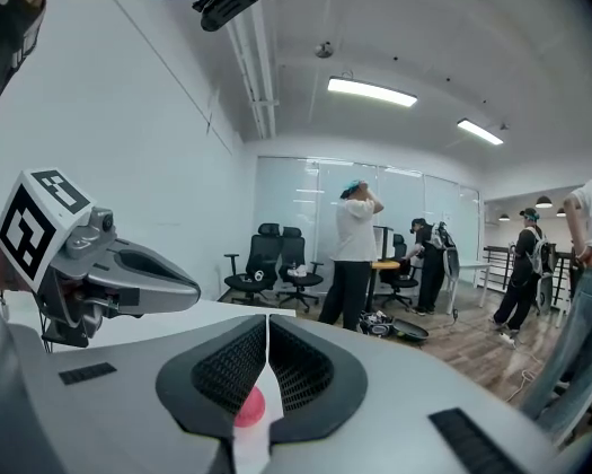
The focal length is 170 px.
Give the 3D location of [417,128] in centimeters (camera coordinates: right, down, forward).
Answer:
(253.8, -214.6, 275.6)

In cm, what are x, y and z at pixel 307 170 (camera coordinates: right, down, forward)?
(19.4, -105.0, 261.4)

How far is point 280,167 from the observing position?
2575 millimetres

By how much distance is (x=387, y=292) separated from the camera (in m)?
2.665

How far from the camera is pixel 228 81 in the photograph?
61.10 inches

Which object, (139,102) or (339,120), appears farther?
(339,120)

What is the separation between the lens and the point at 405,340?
5.014ft

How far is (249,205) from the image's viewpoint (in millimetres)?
2560

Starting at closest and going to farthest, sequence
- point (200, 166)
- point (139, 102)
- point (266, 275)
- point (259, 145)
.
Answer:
point (139, 102) < point (200, 166) < point (266, 275) < point (259, 145)

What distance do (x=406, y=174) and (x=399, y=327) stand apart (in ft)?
8.224

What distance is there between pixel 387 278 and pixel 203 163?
2.865m

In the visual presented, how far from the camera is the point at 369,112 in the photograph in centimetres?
257.6

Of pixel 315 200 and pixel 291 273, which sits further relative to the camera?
pixel 315 200

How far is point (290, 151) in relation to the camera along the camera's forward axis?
8.429 feet

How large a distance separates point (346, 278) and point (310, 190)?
1.593 metres

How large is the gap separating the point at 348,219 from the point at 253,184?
1.717 m

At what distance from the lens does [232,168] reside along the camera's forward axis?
216.1 centimetres

